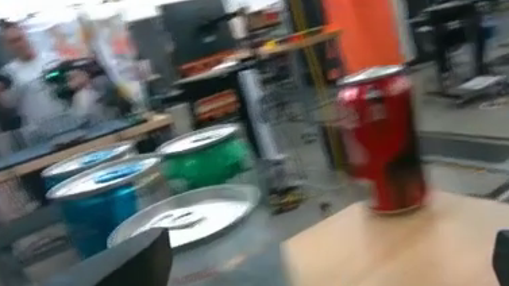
Question: Suppose a toy car drives from the red can located at (376, 97) straight to the photo's left side. Does it have to cross the middle of the photo?
Answer: Yes

Question: After rotating the image 180 degrees, does the red can located at (376, 97) appear to the left of the green Sprite can located at (207, 154)?
Answer: Yes

